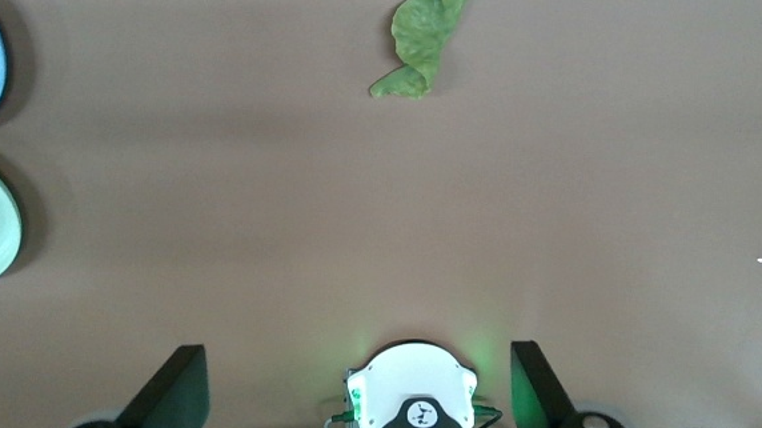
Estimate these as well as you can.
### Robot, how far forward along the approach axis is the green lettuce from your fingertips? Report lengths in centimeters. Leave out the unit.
39.6

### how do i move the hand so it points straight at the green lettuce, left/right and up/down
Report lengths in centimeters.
4.7 to the right, then 16.4 up

